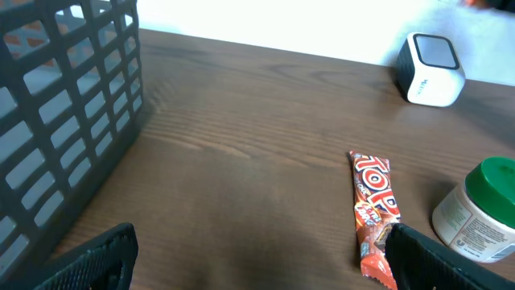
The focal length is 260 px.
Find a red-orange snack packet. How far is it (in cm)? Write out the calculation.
Position in the image: (376, 210)
Endpoints: (356, 221), (399, 218)
Apparent span = sqrt((399 - 356)^2 + (221 - 218)^2) = 43 px
Actual span: about 4.3 cm
Depth = focal length * actual span / apparent span = 260 * 4.3 / 43 = 26.0 cm
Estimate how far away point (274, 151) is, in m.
0.337
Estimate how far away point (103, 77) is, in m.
0.215
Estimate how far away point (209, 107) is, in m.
0.392
